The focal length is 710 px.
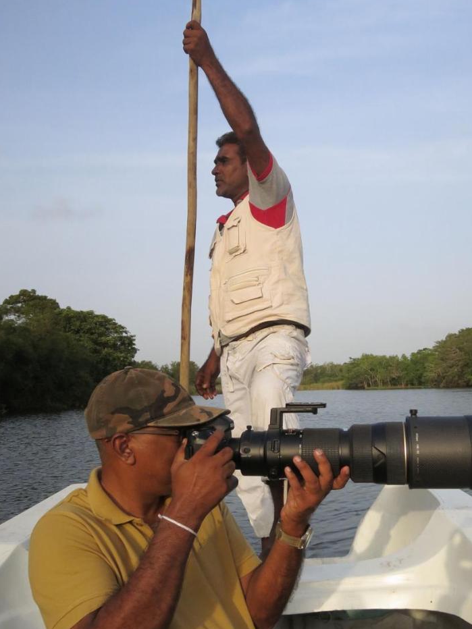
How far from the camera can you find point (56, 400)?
41.8 metres

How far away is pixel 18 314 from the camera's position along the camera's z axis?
51.5 m

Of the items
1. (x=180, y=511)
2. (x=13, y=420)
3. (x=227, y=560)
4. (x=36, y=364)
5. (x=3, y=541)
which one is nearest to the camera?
(x=180, y=511)

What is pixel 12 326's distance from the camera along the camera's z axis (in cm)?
4213

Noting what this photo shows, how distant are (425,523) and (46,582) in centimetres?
179

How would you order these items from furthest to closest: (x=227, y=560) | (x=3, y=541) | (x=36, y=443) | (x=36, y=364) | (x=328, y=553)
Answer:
(x=36, y=364), (x=36, y=443), (x=328, y=553), (x=3, y=541), (x=227, y=560)

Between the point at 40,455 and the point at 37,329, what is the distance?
2849cm

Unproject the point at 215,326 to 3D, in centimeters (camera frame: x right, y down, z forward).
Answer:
(-10, 6, 348)

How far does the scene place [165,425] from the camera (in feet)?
4.91

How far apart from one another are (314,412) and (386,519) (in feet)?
5.56

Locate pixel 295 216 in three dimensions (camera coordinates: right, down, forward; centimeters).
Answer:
(26, -43, 316)

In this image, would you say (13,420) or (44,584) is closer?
(44,584)

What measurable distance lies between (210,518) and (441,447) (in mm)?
628

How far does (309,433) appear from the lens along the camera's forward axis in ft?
5.12

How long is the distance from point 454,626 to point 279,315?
137 cm

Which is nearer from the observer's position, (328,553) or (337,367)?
(328,553)

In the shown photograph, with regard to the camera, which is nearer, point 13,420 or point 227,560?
point 227,560

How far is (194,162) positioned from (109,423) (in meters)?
1.75

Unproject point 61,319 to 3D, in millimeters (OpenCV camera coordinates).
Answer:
(-13115, 392, 54152)

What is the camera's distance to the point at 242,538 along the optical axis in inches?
71.5

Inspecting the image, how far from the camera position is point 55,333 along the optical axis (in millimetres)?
45799

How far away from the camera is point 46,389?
133 feet

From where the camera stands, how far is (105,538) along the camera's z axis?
58.6 inches
